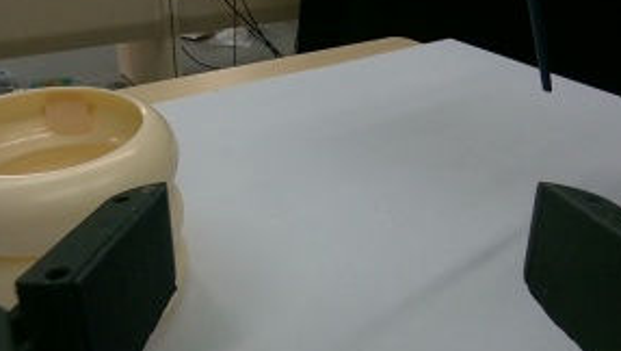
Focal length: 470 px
* **pixel column 306, row 321-pixel column 435, row 74 closer to camera:** Pixel column 306, row 321
* **deeper of pixel column 104, row 68 and pixel column 425, row 319:** Pixel column 104, row 68
* **closest between pixel column 193, row 235 and pixel column 11, row 63:** Pixel column 193, row 235
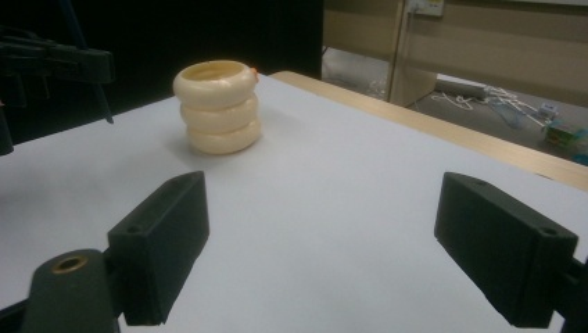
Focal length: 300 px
* **pixel column 158, row 237-pixel column 282, row 169 closer to camera:** Pixel column 158, row 237
* **deeper of pixel column 473, row 120 and pixel column 560, row 38:** Pixel column 473, row 120
* **closest between pixel column 161, row 107 and pixel column 291, row 57:** Pixel column 161, row 107
